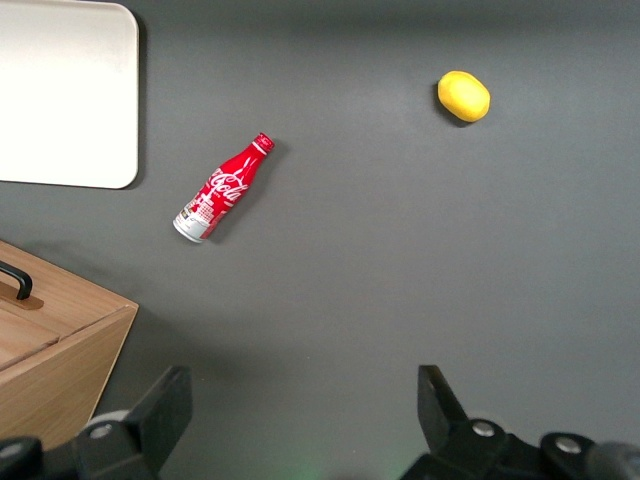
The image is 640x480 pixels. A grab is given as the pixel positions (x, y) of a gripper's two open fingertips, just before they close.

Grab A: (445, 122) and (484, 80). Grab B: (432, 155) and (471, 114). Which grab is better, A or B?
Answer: A

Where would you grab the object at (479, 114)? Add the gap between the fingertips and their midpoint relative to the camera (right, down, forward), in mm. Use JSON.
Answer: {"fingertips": [[443, 117], [479, 79]], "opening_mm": 73, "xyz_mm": [197, -205, 552]}

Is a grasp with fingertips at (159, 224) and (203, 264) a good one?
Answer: No

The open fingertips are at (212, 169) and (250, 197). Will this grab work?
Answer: Yes

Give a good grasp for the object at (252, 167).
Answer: [[209, 171], [245, 204]]

